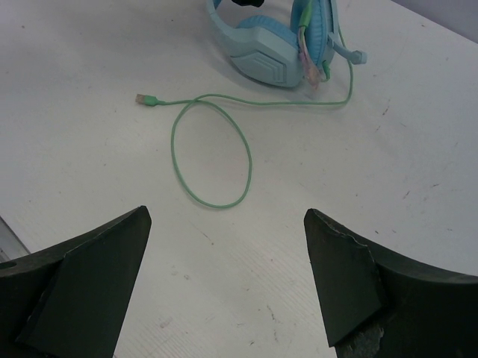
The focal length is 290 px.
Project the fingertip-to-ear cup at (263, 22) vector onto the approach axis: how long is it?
around 0.319 m
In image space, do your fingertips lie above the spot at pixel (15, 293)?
yes
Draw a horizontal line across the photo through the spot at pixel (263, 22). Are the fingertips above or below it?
below
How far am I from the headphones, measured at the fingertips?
around 0.298 m
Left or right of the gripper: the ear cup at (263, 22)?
right
